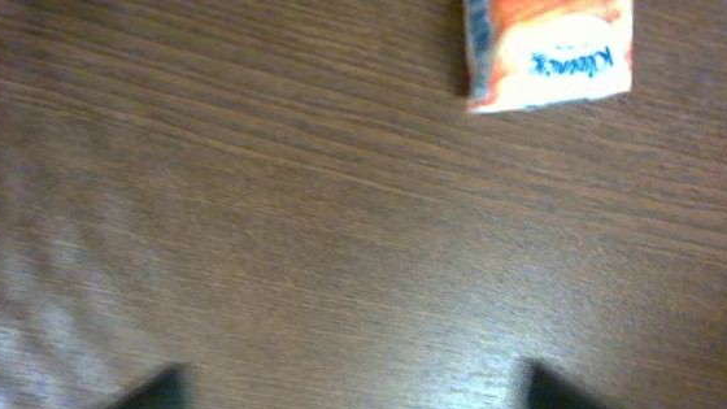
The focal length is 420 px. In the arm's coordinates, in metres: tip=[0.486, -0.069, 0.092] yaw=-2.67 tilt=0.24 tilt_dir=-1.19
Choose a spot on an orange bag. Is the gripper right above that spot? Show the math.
Orange bag: at (548, 46)
Where the gripper would land: (351, 262)
Offset right in the picture ≈ 0.065 m
Offset up in the picture ≈ 0.086 m
Picture right, in the arm's axes = (cos(yaw), sin(yaw)) = (cos(-2.67), sin(-2.67)) = (-0.891, -0.454)
Picture up, in the arm's axes = (-sin(yaw), cos(yaw)) = (0.454, -0.891)
Move = offset right × picture right + offset up × picture up = 0.065 × (-0.891, -0.454) + 0.086 × (0.454, -0.891) = (-0.019, -0.106) m
New position = tip + move = (0.486, -0.069) + (-0.019, -0.106) = (0.467, -0.175) m
Length of the move = √((-0.019)² + (-0.106)²) = 0.108 m
Lined up (within 0.02 m)? 0.108 ≥ 0.02, so no
